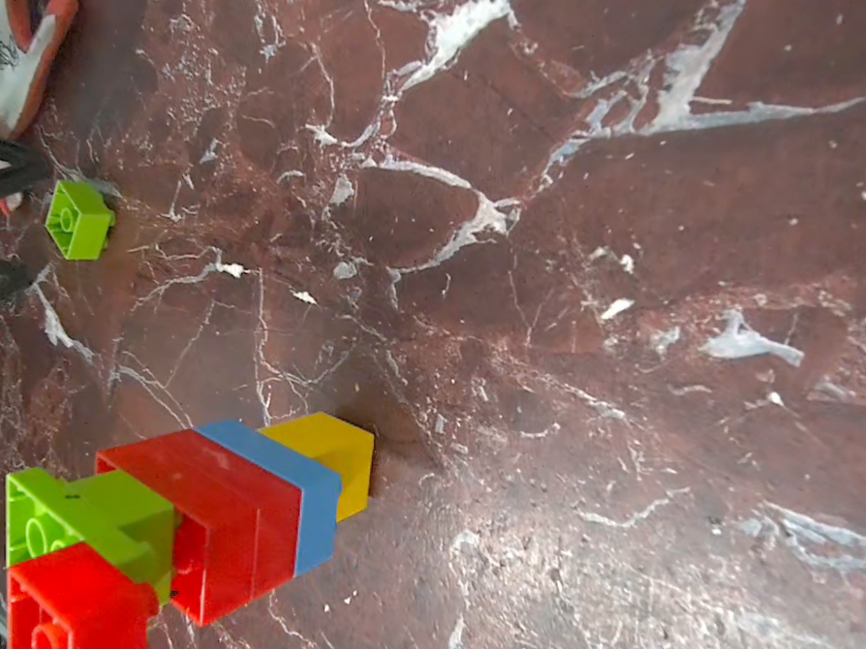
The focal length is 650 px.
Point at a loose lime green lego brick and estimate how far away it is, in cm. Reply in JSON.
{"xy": [79, 219], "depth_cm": 37.4}
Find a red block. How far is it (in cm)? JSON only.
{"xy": [209, 506], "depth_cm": 20.3}
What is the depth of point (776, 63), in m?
0.18
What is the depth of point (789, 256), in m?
0.18
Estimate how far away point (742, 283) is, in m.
0.19
